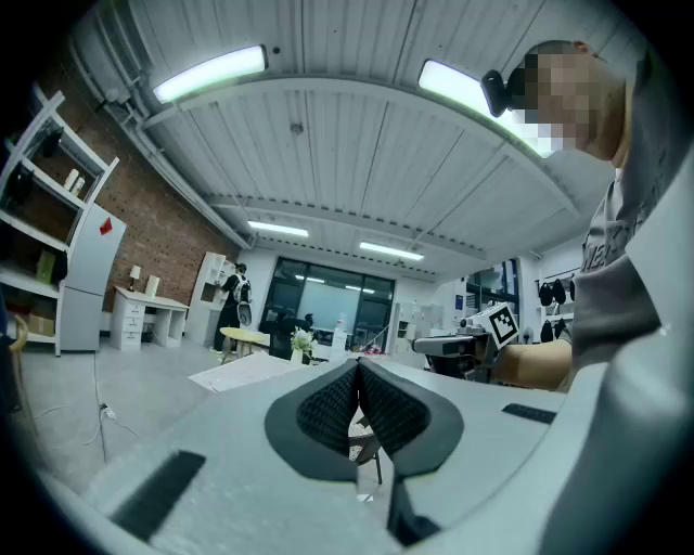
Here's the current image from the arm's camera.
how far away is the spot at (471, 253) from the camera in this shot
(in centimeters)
285

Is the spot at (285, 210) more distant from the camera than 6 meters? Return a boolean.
False

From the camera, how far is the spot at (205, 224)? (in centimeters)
277

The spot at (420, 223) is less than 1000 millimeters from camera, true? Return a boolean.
False

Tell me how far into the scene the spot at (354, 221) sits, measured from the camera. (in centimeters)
270

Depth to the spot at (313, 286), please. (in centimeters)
465

